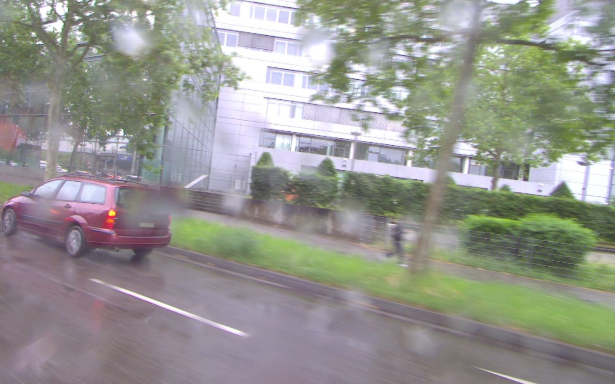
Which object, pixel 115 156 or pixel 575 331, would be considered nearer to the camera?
pixel 575 331

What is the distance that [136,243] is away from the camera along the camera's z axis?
6956mm

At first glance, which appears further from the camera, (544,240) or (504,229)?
(504,229)

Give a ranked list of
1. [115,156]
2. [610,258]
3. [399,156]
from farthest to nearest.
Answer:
[399,156]
[115,156]
[610,258]

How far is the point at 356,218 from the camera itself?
1876 centimetres

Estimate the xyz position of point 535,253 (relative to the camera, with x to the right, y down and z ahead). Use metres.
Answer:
(8.25, 2.16, 15.22)

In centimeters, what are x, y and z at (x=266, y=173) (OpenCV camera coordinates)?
(-220, -94, 2152)

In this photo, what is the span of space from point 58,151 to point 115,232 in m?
11.6

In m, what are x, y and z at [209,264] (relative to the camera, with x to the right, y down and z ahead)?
(-2.13, 1.52, 8.63)

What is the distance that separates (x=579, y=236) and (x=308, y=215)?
423 inches

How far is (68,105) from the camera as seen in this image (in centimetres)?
2002

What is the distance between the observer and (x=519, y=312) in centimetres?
710

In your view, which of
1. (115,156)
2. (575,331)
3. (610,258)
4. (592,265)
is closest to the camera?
(575,331)

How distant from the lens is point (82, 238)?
23.5 ft

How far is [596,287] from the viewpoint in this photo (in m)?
13.6

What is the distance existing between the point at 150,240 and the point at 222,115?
43693 mm

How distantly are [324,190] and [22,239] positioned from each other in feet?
46.0

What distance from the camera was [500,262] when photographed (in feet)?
51.1

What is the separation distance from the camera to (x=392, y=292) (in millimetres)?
7429

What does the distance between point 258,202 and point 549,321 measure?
16400 millimetres

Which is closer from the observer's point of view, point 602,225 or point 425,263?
point 425,263

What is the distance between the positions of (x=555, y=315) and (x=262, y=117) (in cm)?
4505

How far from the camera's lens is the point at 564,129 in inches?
299
